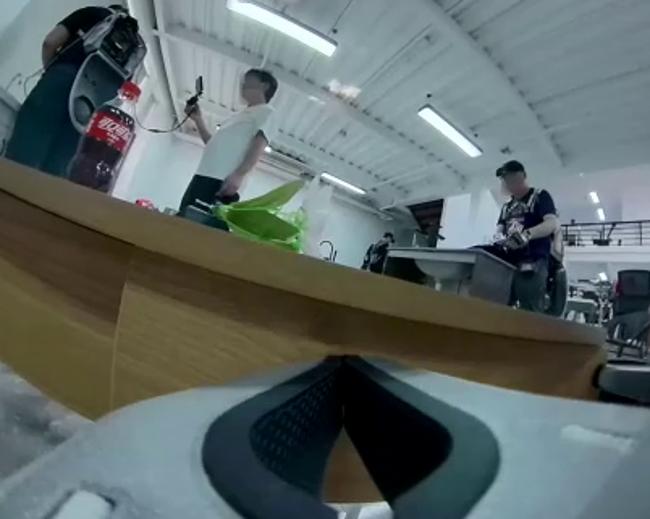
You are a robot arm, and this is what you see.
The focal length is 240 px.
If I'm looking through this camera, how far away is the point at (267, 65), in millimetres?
2743 mm
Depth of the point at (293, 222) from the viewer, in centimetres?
22.5 cm
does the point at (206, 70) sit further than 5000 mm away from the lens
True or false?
false
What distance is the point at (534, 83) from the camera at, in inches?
67.9 in
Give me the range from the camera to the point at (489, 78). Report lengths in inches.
76.8 in
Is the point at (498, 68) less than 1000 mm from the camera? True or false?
false
